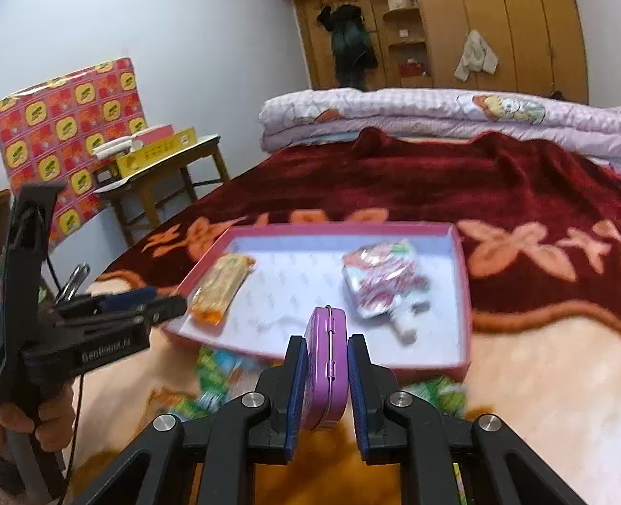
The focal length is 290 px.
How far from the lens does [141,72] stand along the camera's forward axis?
1271 mm

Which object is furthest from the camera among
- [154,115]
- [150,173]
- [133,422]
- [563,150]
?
[154,115]

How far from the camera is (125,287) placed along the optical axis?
40.0 centimetres

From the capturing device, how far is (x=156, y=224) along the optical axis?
1.152 m

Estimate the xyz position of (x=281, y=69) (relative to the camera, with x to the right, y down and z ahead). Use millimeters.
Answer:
(-330, -1894, 2580)

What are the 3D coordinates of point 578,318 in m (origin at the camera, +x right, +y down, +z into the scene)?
(0.248, 0.057, 0.181)

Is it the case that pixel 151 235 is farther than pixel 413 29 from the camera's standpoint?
No

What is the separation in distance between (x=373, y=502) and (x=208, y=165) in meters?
2.015

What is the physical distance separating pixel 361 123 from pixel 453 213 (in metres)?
0.729

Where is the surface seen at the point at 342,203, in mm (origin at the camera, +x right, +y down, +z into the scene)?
(51, -78, 464)

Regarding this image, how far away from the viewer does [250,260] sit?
0.339 m

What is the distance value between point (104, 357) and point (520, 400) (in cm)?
27.0

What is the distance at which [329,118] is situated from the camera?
1031mm

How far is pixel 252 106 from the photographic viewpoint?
2.270 meters

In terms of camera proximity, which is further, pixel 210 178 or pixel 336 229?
pixel 210 178

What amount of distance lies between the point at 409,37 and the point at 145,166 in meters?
2.869

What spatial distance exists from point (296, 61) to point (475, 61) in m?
1.927

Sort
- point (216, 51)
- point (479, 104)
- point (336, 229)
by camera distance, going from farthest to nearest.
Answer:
point (216, 51) → point (479, 104) → point (336, 229)

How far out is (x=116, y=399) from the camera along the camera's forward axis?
223 mm

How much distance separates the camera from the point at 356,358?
0.097 m

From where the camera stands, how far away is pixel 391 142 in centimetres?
77.7

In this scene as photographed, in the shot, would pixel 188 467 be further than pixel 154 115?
No

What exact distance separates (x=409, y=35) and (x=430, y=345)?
3341 mm
